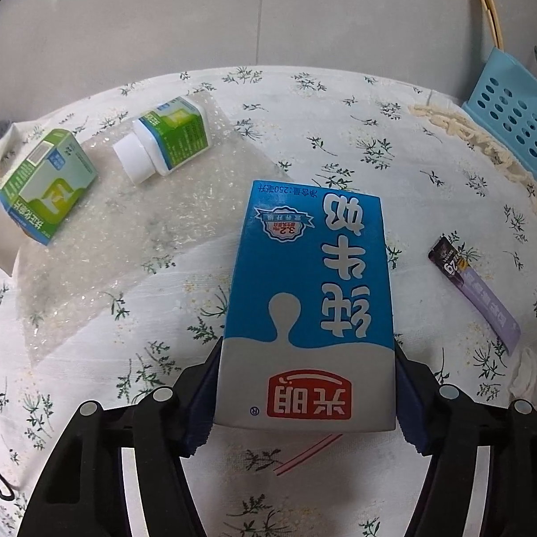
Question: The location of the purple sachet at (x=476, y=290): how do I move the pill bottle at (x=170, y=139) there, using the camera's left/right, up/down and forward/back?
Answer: right by 21.2 centimeters / down by 10.0 centimeters / forward by 2.2 centimeters

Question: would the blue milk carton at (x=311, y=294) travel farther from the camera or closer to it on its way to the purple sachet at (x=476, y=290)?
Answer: farther

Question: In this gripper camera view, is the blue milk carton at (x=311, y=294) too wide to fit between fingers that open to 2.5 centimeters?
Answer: yes

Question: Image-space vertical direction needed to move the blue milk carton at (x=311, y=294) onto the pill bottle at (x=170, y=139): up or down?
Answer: up

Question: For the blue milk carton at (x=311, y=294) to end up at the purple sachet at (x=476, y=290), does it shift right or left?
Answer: right

